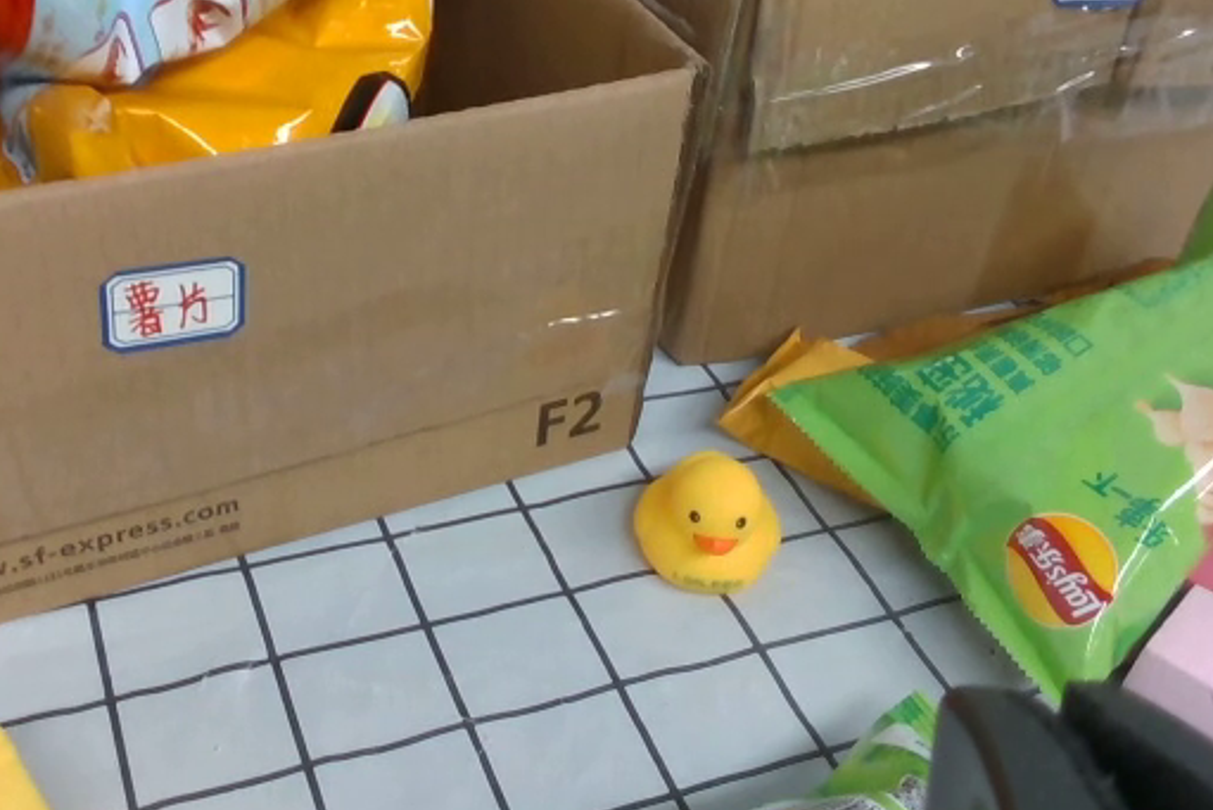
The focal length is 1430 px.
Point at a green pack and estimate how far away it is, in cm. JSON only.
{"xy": [1064, 457], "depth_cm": 42.8}
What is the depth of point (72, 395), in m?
0.386
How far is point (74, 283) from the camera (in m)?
0.363
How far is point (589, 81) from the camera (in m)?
0.472
